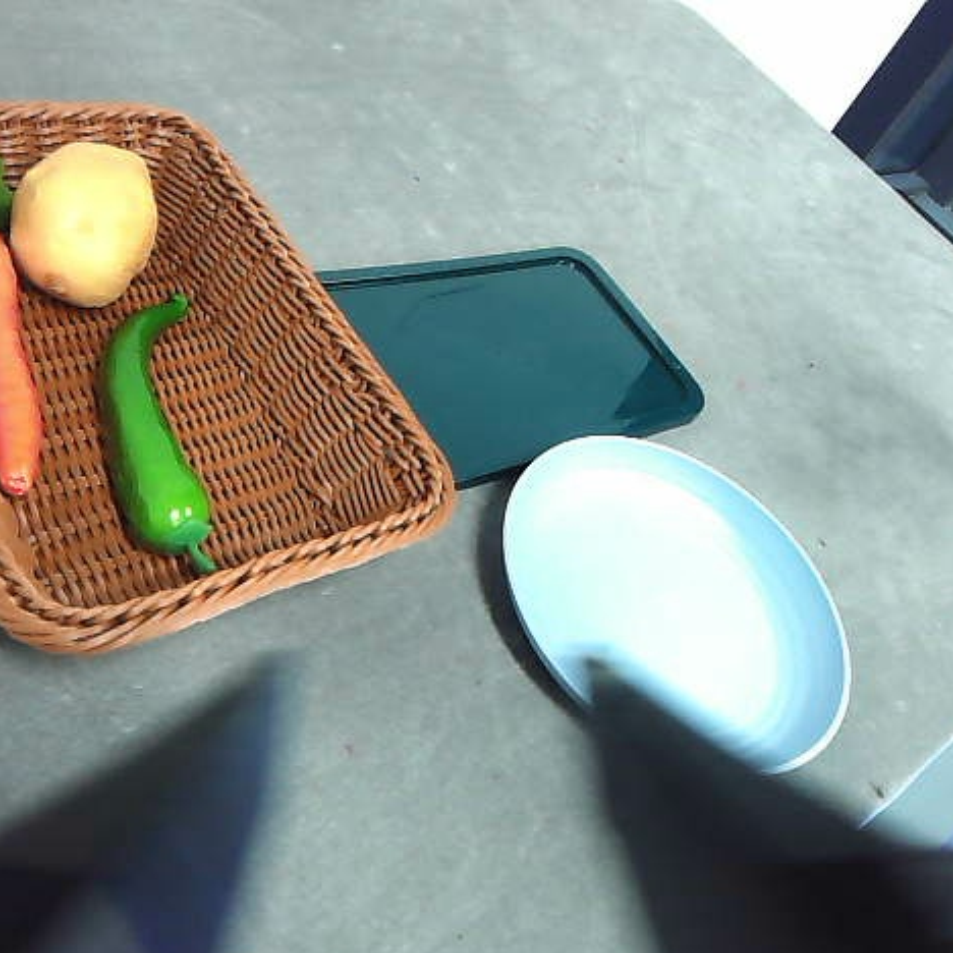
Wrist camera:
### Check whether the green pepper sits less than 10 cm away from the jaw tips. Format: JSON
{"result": false}

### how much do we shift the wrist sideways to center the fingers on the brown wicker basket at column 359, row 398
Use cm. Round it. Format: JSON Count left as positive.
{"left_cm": 4}

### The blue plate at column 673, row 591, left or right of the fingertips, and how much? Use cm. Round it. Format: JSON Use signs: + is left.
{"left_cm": -13}

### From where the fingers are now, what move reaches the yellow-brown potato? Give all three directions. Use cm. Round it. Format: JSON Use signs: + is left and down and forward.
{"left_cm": 16, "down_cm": -4, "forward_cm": 33}

